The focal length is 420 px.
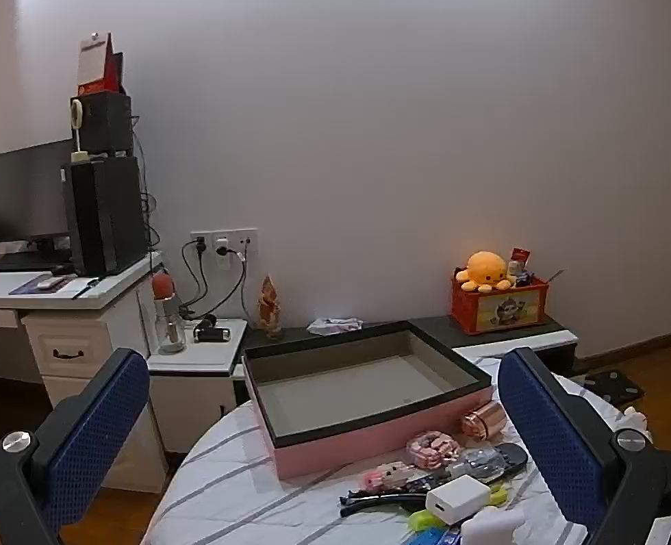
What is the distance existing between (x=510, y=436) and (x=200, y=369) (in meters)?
0.970

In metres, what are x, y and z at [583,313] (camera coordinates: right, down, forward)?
(1.103, 0.207, 1.653)

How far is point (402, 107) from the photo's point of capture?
1.383m

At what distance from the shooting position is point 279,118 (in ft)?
4.489

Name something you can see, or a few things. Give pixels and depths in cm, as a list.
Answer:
- white holder (491,534): 28.5 cm
- white desk (2,289): 102.1 cm
- pink box (330,452): 42.9 cm
- white charger (458,502): 32.6 cm

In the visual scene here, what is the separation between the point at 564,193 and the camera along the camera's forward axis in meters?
1.504

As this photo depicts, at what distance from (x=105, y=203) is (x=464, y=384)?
1.075 metres

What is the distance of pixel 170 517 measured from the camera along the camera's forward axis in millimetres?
352

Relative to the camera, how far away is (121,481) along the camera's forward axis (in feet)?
3.793

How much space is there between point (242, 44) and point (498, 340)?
4.396 ft

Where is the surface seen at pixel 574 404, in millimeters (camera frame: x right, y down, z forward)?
(55, 31, 83)

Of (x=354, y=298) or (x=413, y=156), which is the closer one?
(x=413, y=156)

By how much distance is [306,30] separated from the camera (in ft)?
4.224

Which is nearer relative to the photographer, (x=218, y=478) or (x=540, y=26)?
(x=218, y=478)

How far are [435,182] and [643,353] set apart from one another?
4.836ft

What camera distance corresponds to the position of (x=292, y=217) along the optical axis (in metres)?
1.468

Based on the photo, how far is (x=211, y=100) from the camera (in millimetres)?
1335
